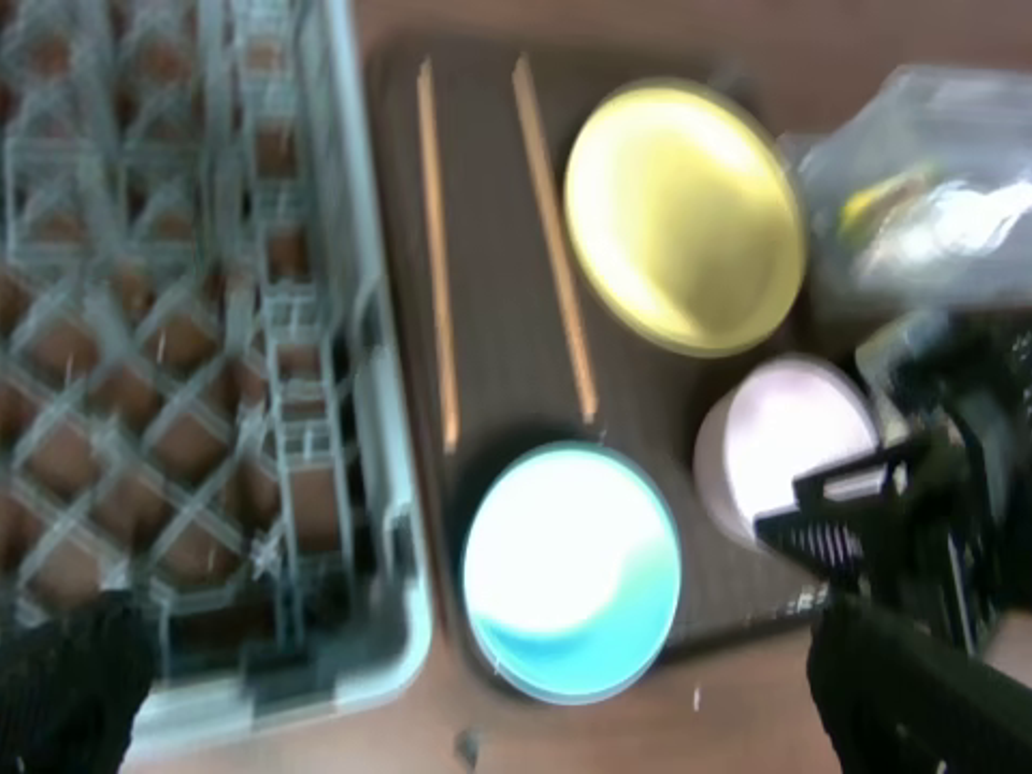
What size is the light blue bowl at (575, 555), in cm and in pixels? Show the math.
Real size ~ 12.7 cm
Opposite edges: (571, 443), (571, 704)
Size in the image = 704 - 443 = 261 px
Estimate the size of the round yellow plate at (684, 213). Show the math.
Real size ~ 19.1 cm
Opposite edges: (619, 91), (747, 347)
Size in the image = sqrt((747 - 619)**2 + (347 - 91)**2) = 286 px
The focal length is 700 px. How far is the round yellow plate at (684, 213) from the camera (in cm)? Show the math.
Depth = focal length * real size / size in the image = 700 * 19.1 / 286 = 46.7 cm
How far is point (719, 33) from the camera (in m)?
0.542
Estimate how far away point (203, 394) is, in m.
0.349
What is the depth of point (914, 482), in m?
0.288
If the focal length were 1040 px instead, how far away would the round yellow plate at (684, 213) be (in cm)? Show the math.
Depth = focal length * real size / size in the image = 1040 * 19.1 / 286 = 69.5 cm
